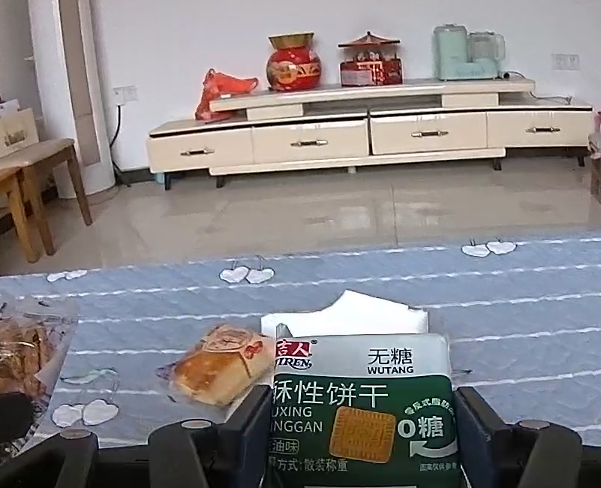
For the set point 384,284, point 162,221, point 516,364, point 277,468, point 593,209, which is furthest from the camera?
point 162,221

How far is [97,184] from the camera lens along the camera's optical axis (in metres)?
2.791

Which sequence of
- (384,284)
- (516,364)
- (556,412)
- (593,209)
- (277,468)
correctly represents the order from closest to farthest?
(277,468) → (556,412) → (516,364) → (384,284) → (593,209)

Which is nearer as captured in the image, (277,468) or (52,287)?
(277,468)

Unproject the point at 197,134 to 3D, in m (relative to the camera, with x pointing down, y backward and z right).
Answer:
(-0.519, -2.599, -0.492)

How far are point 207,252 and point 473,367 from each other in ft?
5.421

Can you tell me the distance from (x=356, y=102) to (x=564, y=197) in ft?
3.390

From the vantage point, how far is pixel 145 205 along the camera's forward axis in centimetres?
258.9

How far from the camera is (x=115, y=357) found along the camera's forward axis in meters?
0.514

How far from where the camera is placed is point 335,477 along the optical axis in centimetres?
11.1

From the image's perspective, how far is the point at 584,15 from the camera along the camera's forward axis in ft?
7.614

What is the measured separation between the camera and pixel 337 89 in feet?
8.160

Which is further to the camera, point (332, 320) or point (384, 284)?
point (384, 284)

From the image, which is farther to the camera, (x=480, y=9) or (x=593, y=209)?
(x=480, y=9)

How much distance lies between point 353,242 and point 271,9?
1.304m

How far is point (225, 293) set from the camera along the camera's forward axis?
60.8 centimetres

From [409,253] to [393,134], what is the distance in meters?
1.927

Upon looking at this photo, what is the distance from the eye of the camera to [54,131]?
2580mm

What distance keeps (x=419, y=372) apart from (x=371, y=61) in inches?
98.28

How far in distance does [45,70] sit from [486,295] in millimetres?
2593

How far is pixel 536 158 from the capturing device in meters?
2.575

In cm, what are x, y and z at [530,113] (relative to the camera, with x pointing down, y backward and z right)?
(-60.7, -236.7, 103.9)

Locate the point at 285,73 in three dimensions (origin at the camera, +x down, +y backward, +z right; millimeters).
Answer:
(-789, -2532, -81)
